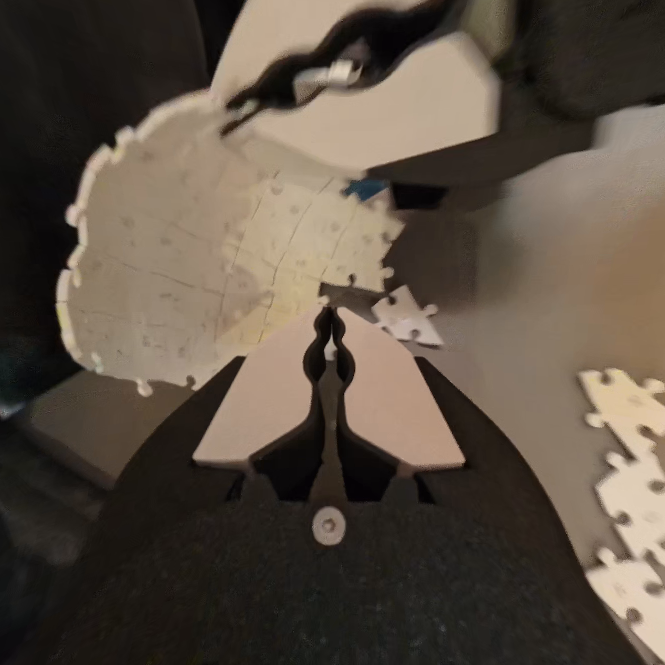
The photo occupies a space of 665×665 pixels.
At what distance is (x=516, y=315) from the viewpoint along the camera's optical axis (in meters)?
0.149

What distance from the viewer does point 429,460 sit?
6.4cm

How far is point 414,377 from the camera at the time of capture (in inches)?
3.42

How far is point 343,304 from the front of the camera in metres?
0.174

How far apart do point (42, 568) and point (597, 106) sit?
336mm

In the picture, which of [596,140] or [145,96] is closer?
[596,140]

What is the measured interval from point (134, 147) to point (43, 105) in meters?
0.126

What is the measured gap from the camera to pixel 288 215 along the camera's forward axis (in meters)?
0.150

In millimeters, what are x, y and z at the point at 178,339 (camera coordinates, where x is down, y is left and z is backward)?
(3, 74, -135)

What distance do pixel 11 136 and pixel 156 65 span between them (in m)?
0.092

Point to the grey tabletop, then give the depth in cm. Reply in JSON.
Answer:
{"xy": [504, 324], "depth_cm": 15.0}

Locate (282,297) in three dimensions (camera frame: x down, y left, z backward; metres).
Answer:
(-0.022, 0.031, -0.175)

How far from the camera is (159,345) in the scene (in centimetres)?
12.6

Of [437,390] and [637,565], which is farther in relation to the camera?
[637,565]

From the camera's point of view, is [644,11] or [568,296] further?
[568,296]

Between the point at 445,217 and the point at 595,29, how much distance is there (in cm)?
9.8

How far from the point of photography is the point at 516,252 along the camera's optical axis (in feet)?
0.511

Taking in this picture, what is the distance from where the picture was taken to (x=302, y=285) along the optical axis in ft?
0.574
